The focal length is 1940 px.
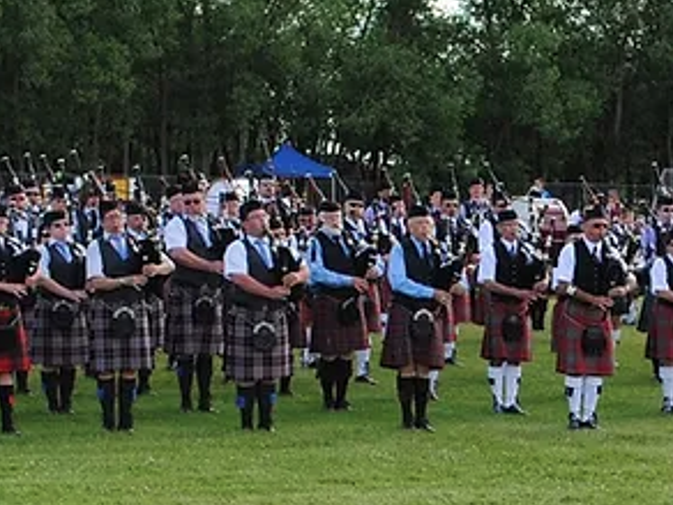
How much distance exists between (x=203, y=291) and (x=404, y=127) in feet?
105

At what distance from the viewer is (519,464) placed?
9984mm

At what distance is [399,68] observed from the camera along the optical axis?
4419cm

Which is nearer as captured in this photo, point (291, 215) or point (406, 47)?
point (291, 215)

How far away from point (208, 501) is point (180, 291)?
12.5ft

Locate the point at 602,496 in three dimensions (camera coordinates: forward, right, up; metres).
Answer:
(8.86, 1.22, -1.13)

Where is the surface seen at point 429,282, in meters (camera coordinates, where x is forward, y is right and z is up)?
(11.66, 0.56, -0.18)

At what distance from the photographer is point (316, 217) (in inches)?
539

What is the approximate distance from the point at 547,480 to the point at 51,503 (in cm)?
235

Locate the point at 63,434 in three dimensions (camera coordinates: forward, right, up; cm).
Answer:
(1129, -152, -103)

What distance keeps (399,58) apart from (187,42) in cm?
525

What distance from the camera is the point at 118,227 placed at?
11.7 m

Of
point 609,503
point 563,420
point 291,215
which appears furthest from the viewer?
point 291,215

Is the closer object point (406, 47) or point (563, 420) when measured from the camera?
point (563, 420)

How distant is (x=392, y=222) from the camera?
16362mm

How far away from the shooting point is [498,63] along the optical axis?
46.5 m

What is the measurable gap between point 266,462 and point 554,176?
127ft

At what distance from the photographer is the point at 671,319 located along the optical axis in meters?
12.0

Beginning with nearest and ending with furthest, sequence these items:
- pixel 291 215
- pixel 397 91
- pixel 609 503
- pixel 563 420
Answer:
pixel 609 503
pixel 563 420
pixel 291 215
pixel 397 91

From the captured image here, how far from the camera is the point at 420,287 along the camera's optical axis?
37.9ft

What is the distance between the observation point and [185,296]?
12.4 metres

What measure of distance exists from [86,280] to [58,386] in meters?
1.14

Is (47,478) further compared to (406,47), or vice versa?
(406,47)
